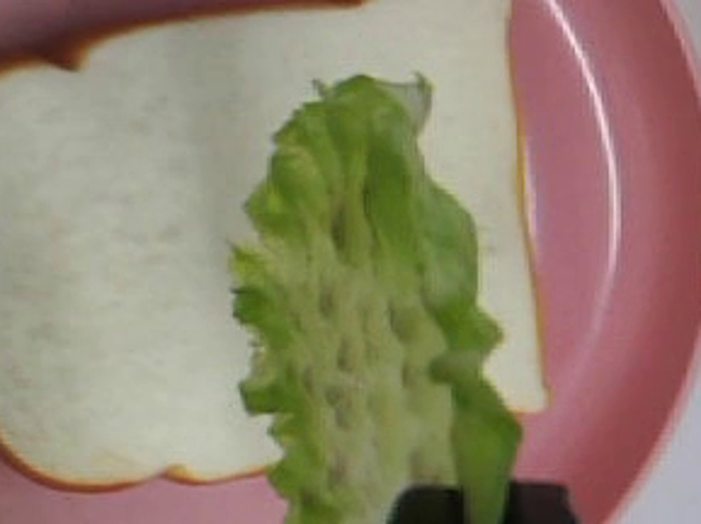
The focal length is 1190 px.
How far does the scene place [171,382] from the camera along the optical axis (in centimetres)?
25.8

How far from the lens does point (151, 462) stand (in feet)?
0.851

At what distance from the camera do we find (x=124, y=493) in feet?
0.905

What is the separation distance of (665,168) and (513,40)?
0.165ft

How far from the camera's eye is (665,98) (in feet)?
0.942

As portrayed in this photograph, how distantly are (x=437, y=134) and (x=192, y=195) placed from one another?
5.7 cm

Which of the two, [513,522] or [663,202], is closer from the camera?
[513,522]

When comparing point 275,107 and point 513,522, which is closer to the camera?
point 513,522

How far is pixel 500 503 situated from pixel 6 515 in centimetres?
18.0

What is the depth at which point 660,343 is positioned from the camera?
298mm

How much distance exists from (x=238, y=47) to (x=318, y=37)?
0.058ft

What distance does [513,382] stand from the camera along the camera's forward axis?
28.7 cm

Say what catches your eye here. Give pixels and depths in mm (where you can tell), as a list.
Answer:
- bread (90, 263): 250 mm
- leaf (362, 335)

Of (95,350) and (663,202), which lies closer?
(95,350)

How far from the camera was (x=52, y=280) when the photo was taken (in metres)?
0.248

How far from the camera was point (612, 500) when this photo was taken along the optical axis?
0.954 ft

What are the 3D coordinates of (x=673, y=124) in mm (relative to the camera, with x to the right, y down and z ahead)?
(79, -34, 288)

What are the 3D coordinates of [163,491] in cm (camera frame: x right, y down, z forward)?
(-4.2, 5.2, 27.9)
